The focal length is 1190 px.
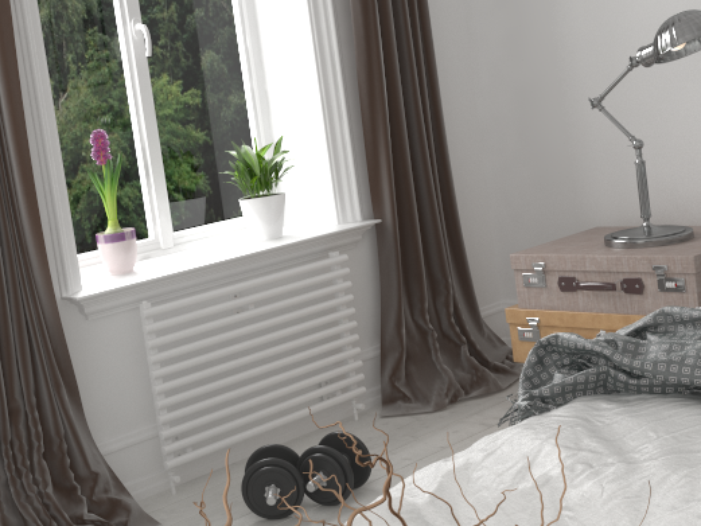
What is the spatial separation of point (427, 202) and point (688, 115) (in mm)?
951

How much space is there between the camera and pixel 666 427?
2.14 meters

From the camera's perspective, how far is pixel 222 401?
12.5 feet

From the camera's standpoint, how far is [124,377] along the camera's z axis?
3663mm

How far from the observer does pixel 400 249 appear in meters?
4.43

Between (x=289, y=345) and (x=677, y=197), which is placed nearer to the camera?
(x=289, y=345)

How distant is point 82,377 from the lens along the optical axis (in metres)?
3.56

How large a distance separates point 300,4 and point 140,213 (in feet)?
3.11

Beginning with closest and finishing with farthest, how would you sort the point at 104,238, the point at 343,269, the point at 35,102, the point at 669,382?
the point at 669,382 < the point at 35,102 < the point at 104,238 < the point at 343,269

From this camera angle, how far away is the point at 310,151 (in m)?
4.38

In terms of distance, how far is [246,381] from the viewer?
4020mm

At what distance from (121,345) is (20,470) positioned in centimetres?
53

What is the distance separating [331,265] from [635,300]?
3.36 ft

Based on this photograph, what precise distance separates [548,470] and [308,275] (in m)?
2.21

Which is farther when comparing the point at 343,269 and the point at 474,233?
the point at 474,233

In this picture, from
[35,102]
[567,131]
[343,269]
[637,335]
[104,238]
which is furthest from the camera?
[567,131]

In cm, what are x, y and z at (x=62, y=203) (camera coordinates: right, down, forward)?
(-86, -18, 352)

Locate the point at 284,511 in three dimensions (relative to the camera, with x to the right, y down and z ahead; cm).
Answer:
(-19, 70, 337)

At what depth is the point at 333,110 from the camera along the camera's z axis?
432 cm

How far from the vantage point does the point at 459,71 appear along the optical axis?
479 centimetres

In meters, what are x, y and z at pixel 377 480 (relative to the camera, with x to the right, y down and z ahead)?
(0.08, 0.65, 3.62)

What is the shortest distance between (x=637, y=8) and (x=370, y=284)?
1.36 meters

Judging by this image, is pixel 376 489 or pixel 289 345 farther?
pixel 289 345
